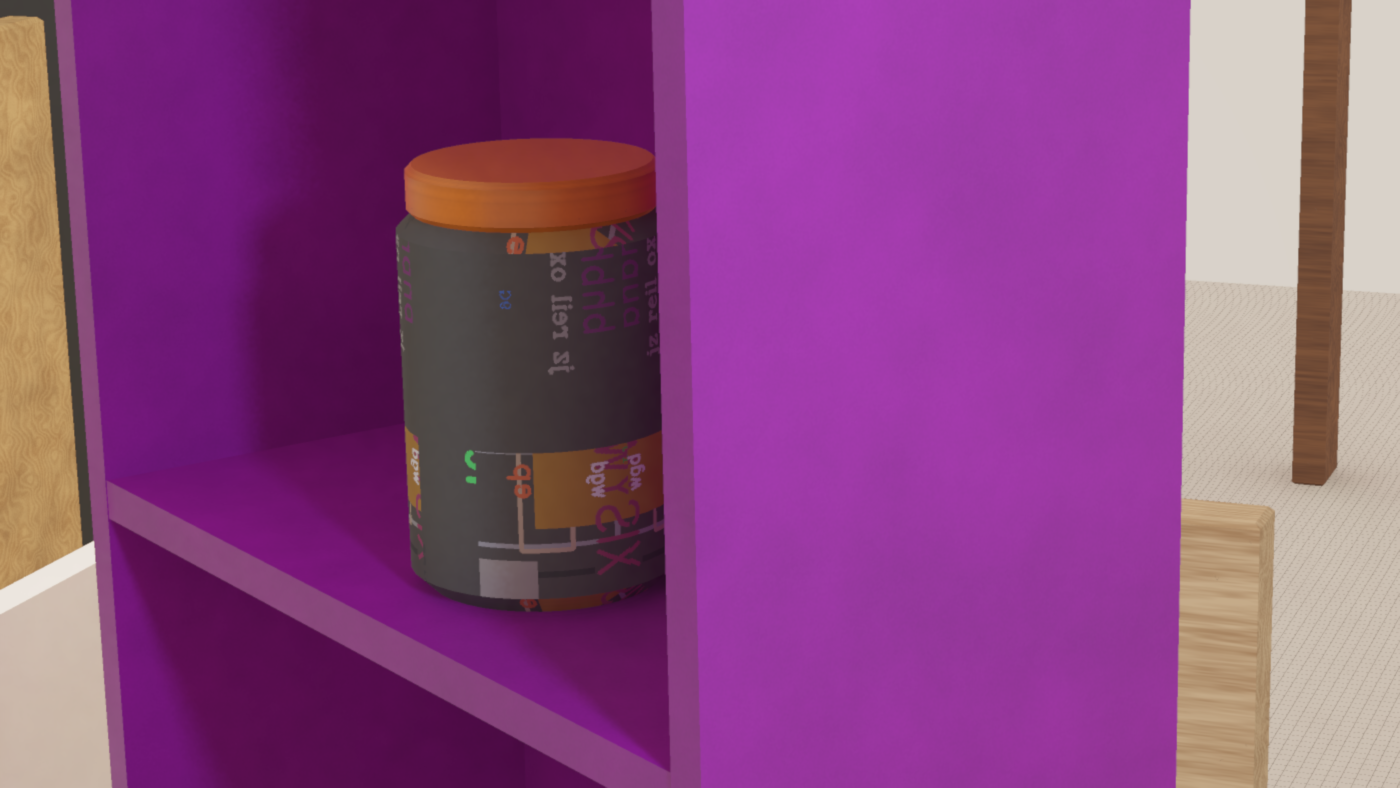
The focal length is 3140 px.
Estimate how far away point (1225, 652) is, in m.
2.127
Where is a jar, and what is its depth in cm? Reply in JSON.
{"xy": [533, 372], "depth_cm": 92.2}
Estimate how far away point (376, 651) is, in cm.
94.6
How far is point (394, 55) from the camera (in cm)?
112.8
